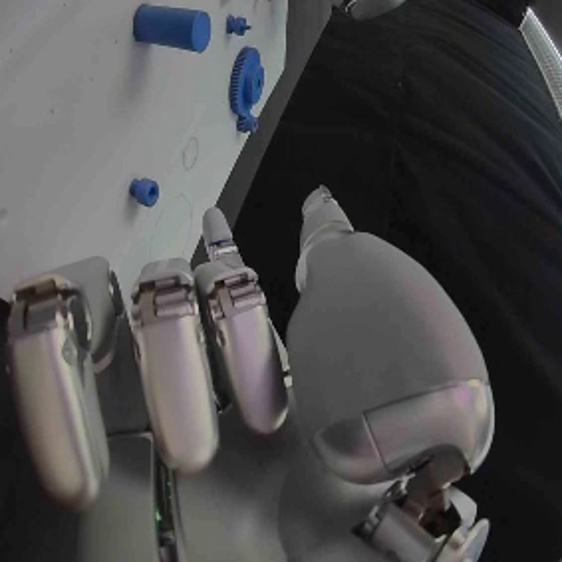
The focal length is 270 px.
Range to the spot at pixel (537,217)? around 83.6 cm
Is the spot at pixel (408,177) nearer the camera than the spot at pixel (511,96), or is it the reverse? the spot at pixel (408,177)
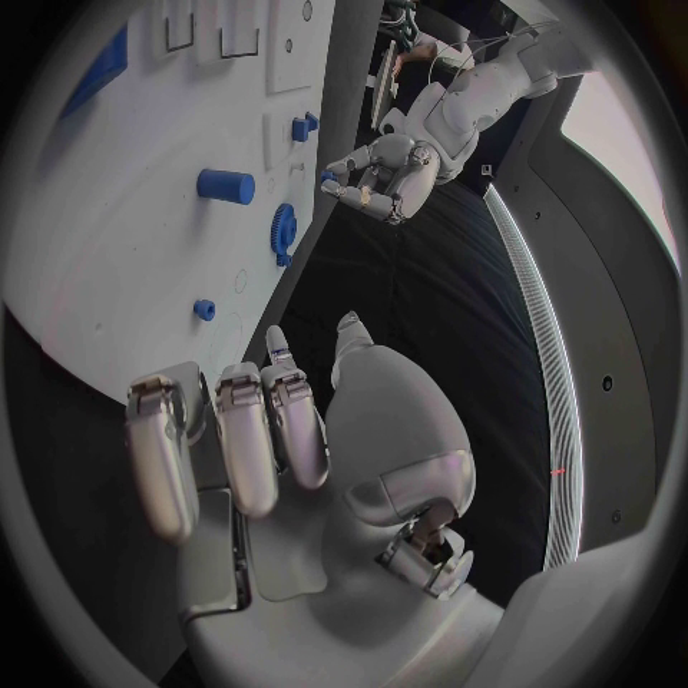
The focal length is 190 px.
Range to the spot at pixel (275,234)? around 23.1 cm
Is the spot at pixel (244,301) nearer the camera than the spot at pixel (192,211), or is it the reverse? the spot at pixel (192,211)
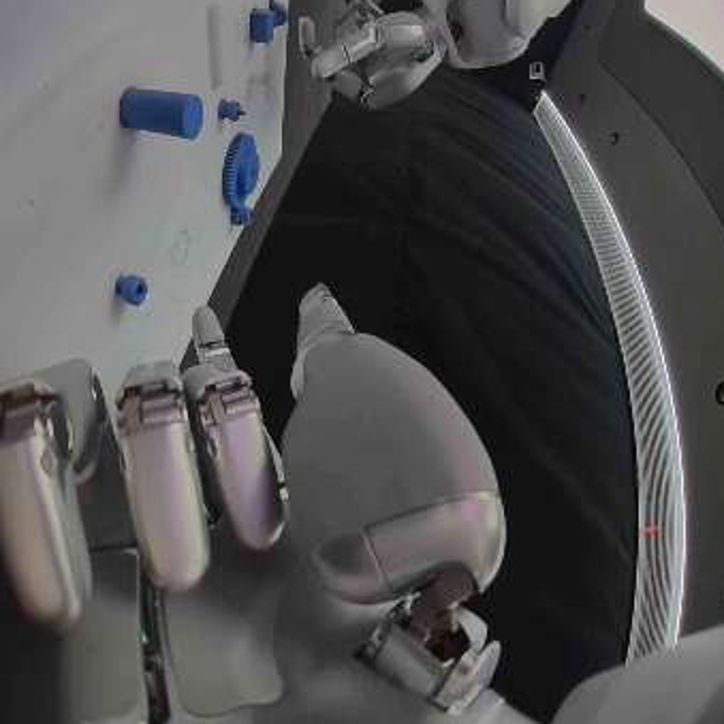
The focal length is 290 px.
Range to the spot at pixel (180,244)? around 17.5 cm
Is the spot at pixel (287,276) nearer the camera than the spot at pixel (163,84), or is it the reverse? the spot at pixel (163,84)
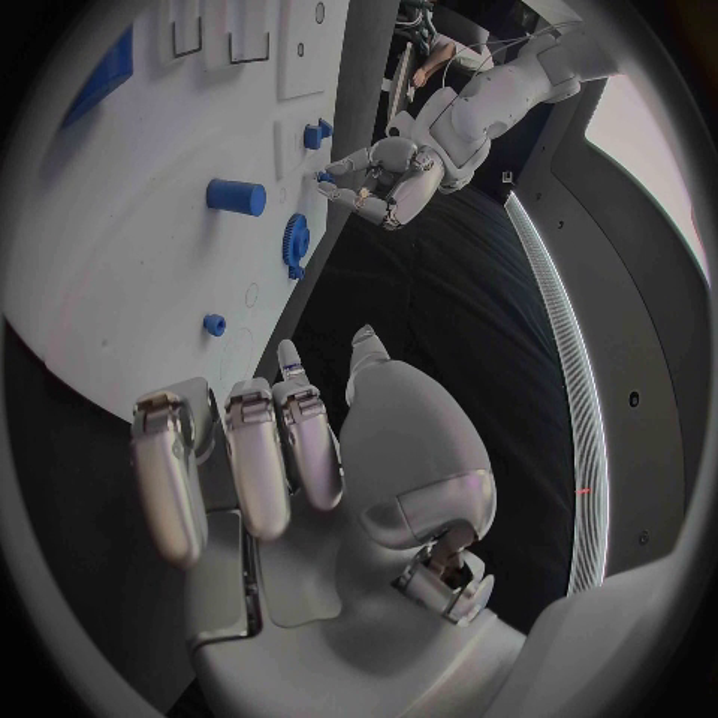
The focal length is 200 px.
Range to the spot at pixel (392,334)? around 88.6 cm
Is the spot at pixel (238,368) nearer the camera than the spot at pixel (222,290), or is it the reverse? the spot at pixel (222,290)
